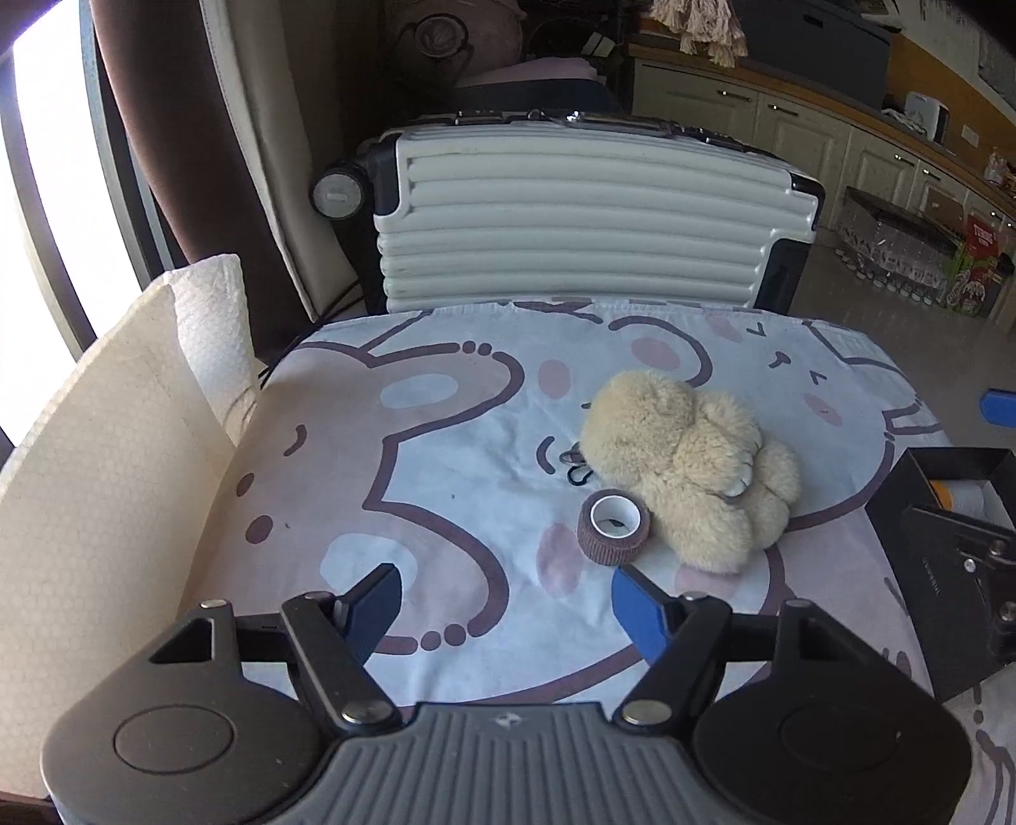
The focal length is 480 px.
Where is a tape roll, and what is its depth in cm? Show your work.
Location: (611, 531)
Edge pixels: (604, 565), (622, 491)
Apparent size = √((622 − 604)² + (565 − 491)²) = 76 px
Real size ≈ 4.5 cm
Distance from the camera = focal length × real size ÷ apparent size = 480 × 4.5 ÷ 76 = 28.4 cm
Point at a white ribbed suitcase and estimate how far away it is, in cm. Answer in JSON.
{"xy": [524, 204], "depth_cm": 39.2}
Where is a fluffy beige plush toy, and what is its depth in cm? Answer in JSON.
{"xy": [717, 485], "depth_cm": 24.8}
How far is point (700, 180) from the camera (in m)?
0.370
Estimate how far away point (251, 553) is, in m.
0.290
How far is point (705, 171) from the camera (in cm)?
36.2
